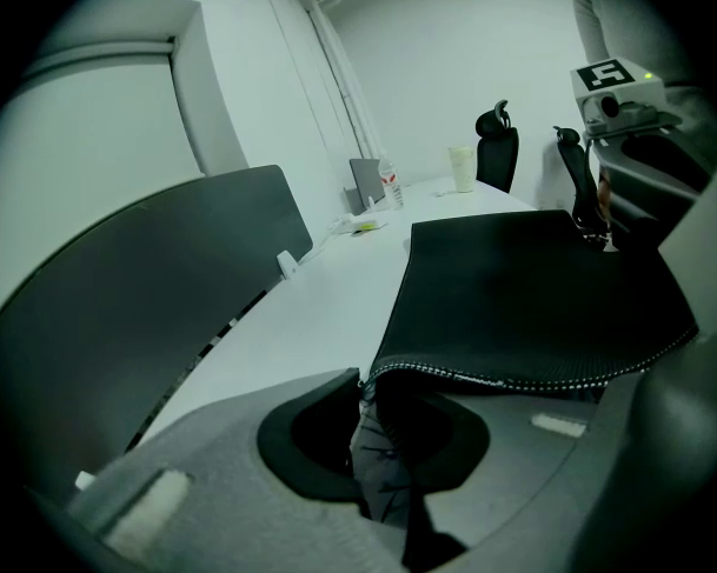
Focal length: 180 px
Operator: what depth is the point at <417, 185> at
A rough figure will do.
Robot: That's 121 cm.
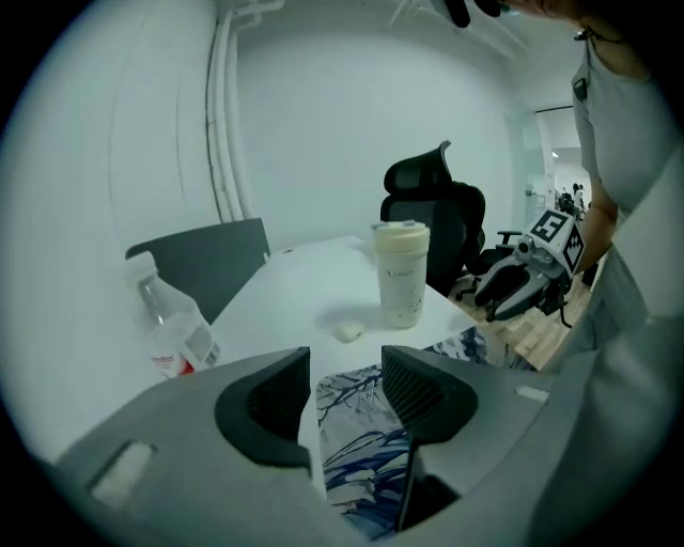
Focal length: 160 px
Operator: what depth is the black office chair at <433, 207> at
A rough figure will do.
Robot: That's 47 cm.
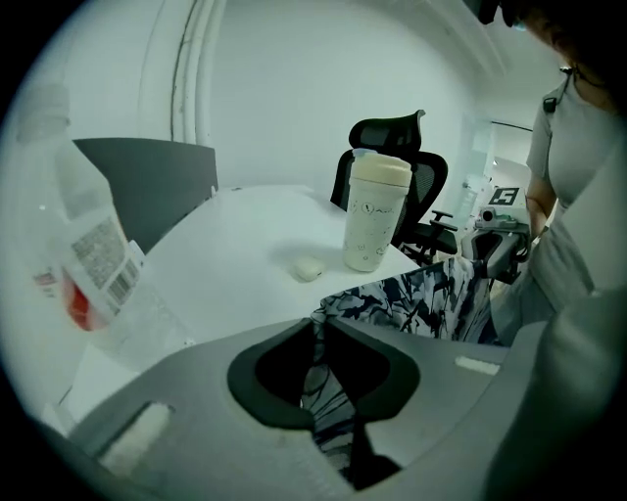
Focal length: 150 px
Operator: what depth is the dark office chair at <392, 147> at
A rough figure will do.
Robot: That's 42 cm.
